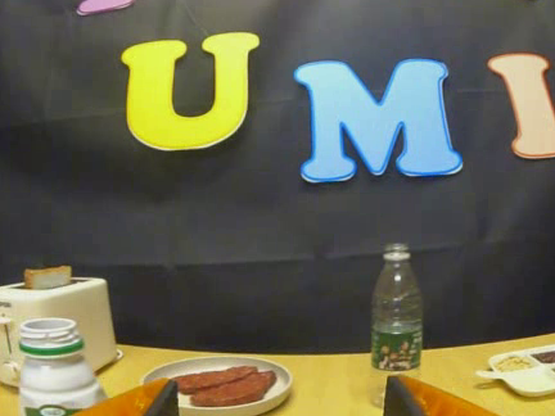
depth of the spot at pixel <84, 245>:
87.4 cm
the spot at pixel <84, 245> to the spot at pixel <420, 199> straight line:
74.8 cm
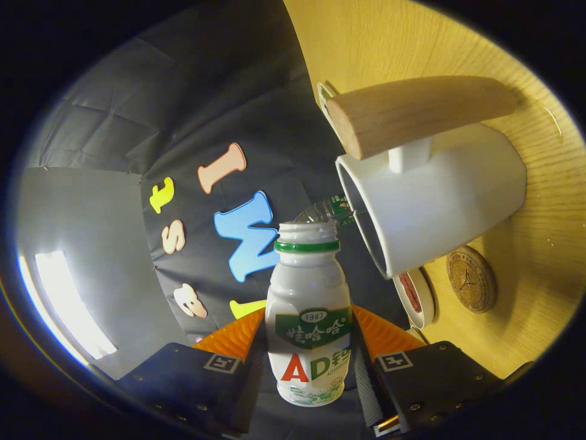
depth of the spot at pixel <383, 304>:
64.1 cm
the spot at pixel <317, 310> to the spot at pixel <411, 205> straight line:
7.5 cm
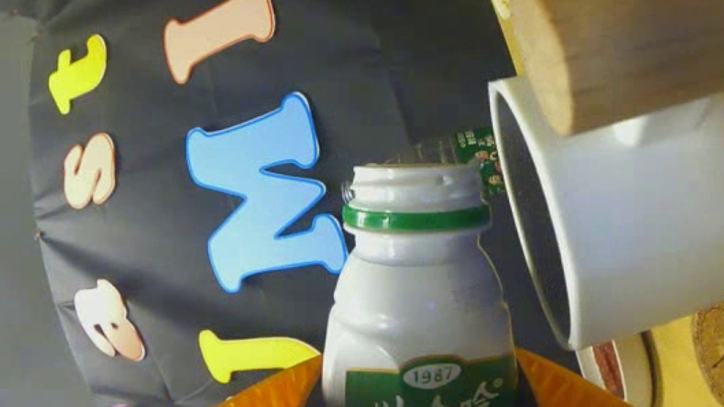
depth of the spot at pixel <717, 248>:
7.2 cm
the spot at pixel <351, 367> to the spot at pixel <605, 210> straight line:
7.3 cm
